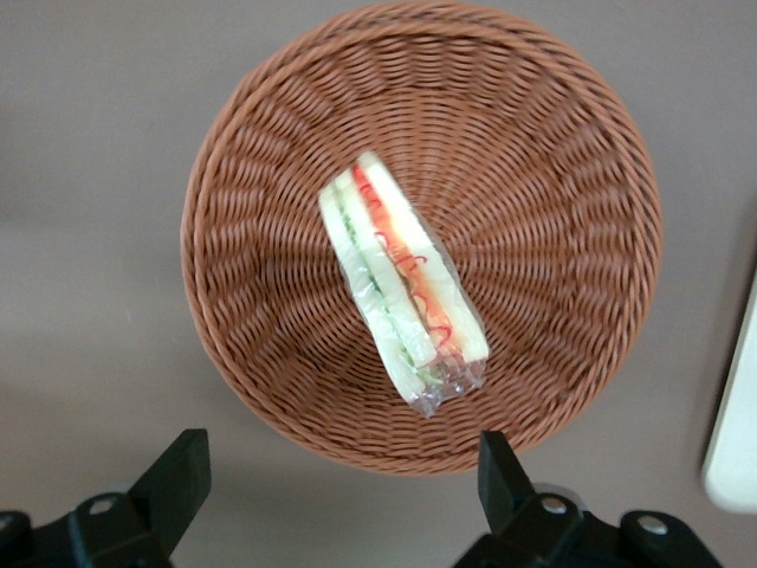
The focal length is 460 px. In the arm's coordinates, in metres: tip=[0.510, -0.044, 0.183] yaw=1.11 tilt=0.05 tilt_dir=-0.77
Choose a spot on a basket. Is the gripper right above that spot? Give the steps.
Basket: at (556, 155)
Where the gripper would land: (367, 307)
Error right in the image ≈ 0.125 m
Error up in the image ≈ 0.107 m
Image right, in the arm's axes = (cos(yaw), sin(yaw)) = (cos(1.11), sin(1.11)) = (0.445, 0.896)
Image up, in the arm's axes = (-sin(yaw), cos(yaw)) = (-0.896, 0.445)
Move = error right * image right + error up * image up = 0.125 * (0.445, 0.896) + 0.107 * (-0.896, 0.445) = (-0.040, 0.160) m
Goal = tip + move = (0.510, -0.044) + (-0.040, 0.160) = (0.470, 0.116) m
Length of the move = sqrt((-0.040)^2 + 0.160^2) = 0.165 m
Lined up (within 0.02 m)? 0.165 >= 0.02, so no
